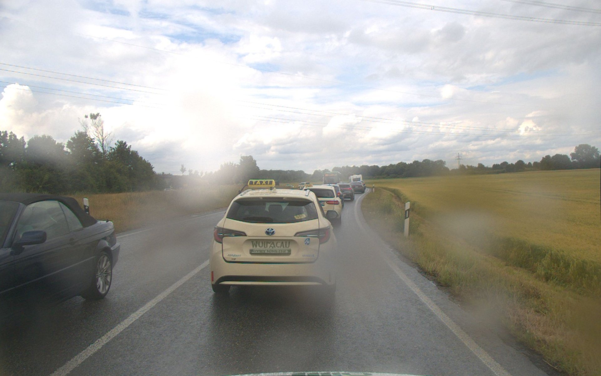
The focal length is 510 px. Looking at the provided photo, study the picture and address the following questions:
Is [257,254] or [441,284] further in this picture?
[441,284]

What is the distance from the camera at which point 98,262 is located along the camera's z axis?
21.7 ft

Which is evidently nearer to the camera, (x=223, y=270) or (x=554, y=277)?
(x=223, y=270)

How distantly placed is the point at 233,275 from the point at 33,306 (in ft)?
6.98

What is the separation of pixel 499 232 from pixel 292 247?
554 inches

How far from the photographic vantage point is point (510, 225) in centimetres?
2083

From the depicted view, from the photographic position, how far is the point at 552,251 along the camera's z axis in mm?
13120

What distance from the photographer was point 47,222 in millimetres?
6298

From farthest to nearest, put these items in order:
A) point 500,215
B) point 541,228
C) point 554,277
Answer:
point 500,215 → point 541,228 → point 554,277

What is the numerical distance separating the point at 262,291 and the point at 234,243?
108 centimetres

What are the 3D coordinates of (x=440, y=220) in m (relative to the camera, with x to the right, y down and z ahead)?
(7.51, 1.87, 28.13)

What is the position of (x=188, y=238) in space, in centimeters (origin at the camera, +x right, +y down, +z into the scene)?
(-330, 145, 1428)

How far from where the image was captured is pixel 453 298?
694 cm

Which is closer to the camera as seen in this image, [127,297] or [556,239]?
[127,297]

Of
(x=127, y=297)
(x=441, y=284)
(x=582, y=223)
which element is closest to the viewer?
(x=127, y=297)

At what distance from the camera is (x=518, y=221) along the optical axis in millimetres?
23679

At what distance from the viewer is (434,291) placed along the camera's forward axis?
7477mm

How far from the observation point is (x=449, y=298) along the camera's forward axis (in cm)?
691

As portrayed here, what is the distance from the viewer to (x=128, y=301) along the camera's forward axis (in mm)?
7534

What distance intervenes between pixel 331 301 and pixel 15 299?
3.54 m

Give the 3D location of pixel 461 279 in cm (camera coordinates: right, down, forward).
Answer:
(239, 137, 775)

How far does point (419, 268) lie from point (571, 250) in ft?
20.7

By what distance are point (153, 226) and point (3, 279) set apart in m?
14.4
